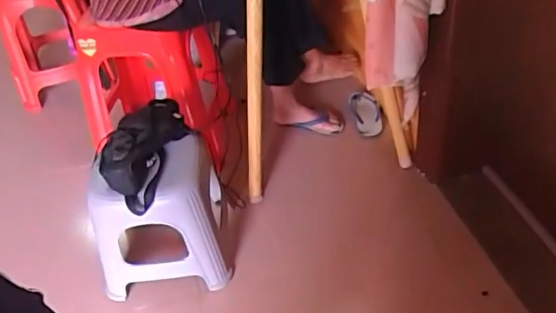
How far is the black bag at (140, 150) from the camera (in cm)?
123.3
